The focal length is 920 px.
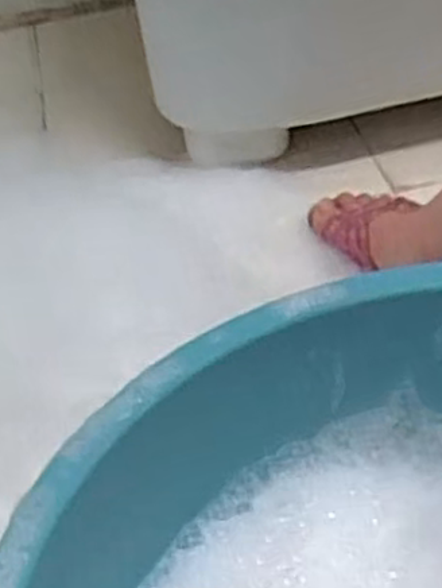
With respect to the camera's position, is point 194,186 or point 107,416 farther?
point 194,186

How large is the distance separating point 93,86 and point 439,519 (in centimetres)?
78.5

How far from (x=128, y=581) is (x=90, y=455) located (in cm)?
7.6

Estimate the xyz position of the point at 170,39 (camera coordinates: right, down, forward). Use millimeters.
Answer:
(-39, -193, 715)

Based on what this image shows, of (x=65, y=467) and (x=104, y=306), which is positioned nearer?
(x=65, y=467)

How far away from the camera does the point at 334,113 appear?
0.798m

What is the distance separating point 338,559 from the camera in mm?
426

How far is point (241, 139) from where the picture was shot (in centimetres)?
81.3

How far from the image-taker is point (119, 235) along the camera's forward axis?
2.475ft

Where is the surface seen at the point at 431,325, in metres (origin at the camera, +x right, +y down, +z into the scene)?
(0.101, 0.016, 0.444)

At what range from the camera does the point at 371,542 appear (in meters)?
0.434

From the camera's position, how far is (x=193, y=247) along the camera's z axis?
0.755 m

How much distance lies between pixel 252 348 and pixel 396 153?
0.480 meters

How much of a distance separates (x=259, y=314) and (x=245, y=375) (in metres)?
0.029

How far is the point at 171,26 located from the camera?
70.2 centimetres

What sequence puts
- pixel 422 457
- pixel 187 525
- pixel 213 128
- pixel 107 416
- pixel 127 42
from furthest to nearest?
1. pixel 127 42
2. pixel 213 128
3. pixel 422 457
4. pixel 187 525
5. pixel 107 416

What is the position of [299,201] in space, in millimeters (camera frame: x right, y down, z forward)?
(67, -78, 794)

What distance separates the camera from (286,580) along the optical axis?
1.373 feet

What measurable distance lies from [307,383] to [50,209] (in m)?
0.387

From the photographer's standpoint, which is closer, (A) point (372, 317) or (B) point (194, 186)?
(A) point (372, 317)

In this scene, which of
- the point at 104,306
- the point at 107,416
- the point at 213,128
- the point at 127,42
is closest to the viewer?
the point at 107,416

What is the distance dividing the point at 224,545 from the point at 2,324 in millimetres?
324

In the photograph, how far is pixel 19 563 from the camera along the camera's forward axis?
33.4cm
